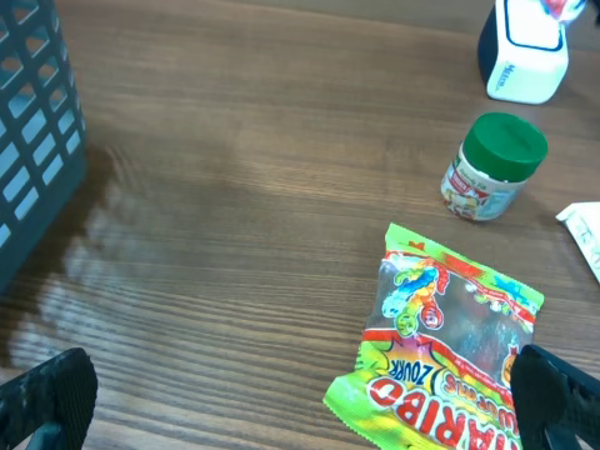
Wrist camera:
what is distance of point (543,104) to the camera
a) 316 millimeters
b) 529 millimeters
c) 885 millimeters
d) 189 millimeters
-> b) 529 millimeters
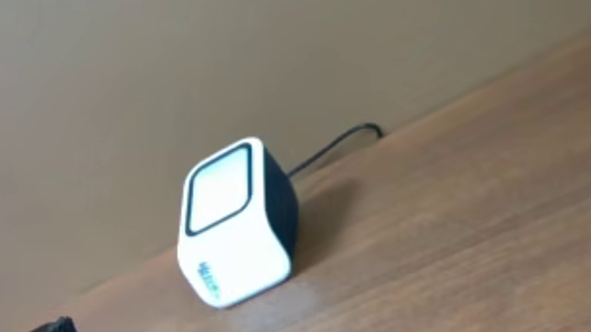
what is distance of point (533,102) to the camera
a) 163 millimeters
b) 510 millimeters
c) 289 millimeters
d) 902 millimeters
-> b) 510 millimeters
